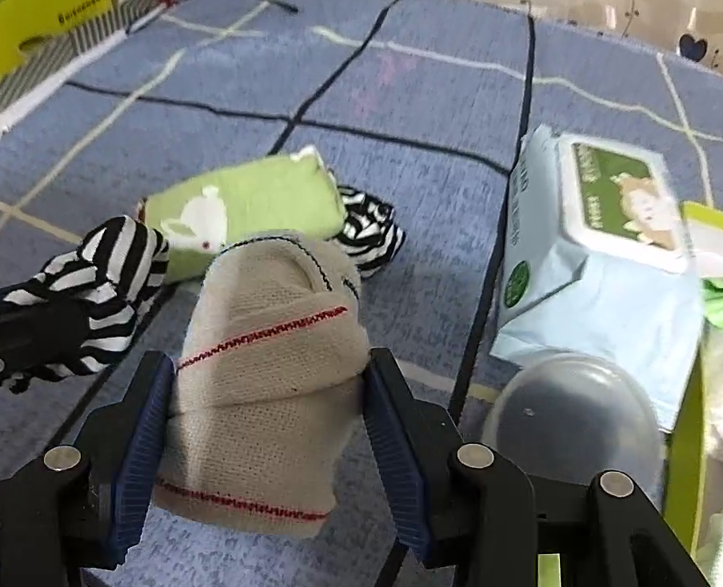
depth diff the green rabbit-print roll located at [241, 212] - the pale blue wipes pack located at [593, 252] (cm): 6.3
depth to pixel [265, 525] (cm): 10.0
less depth (pixel [453, 431] vs pixel [579, 233]): pixel [453, 431]
pixel [288, 208] camera depth (cm): 24.9
viewer distance to pixel [249, 448] (cm): 10.1
distance camera to pixel [206, 247] (cm): 24.4
pixel [669, 223] z-depth (cm): 20.0
pixel [265, 525] to pixel [249, 448] dist (cm): 1.9
